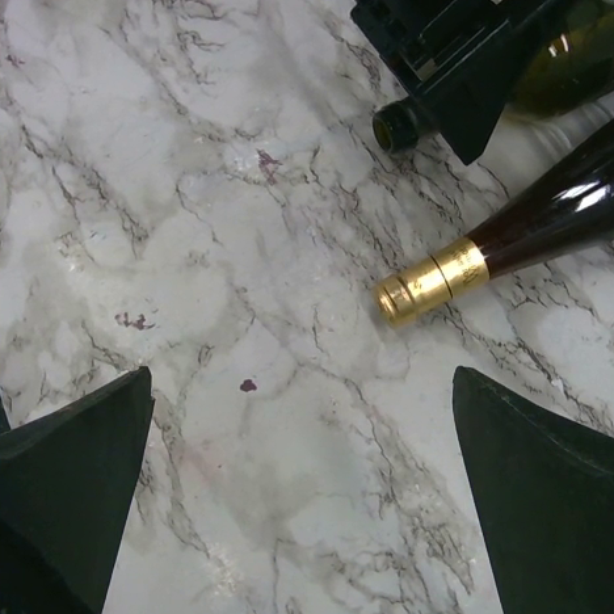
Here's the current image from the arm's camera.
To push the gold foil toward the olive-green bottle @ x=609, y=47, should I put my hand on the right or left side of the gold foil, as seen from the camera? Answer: Left.
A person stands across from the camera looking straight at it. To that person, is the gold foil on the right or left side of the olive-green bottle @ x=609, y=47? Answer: Right.
